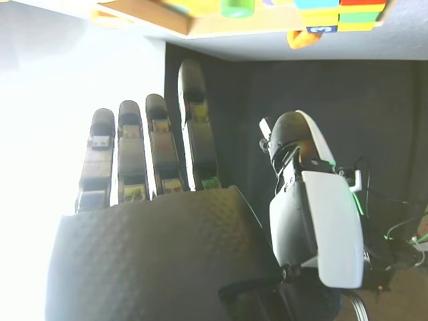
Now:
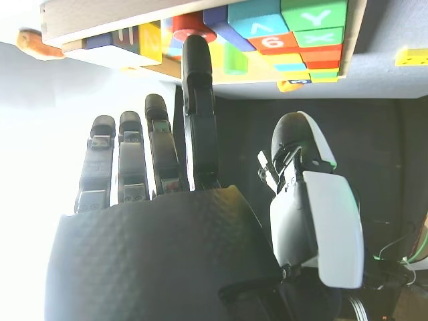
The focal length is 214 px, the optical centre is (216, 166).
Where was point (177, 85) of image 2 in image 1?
[167, 42]
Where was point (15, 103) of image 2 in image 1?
out of view
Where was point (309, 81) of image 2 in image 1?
[335, 28]
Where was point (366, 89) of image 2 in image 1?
[389, 48]
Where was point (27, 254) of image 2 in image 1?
[8, 236]
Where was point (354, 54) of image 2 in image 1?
out of view
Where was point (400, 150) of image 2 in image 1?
[412, 120]
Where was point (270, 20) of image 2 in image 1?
out of view
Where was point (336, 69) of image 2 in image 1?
[381, 6]
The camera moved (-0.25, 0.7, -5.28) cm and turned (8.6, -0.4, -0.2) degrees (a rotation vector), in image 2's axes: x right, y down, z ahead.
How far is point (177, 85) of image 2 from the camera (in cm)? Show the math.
In image 1: (167, 42)
Lens distortion: small
Without the rotation = (167, 42) rotated by (-8.6, 0.4, 0.2) degrees = (172, 82)
Parallax in x = 172 - 177 = -5 px, too small to triangulate
Estimated depth ~ 58.3 cm
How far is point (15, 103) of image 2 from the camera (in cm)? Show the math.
In image 1: out of view, so can't triangulate
Estimated depth ~ 35.3 cm
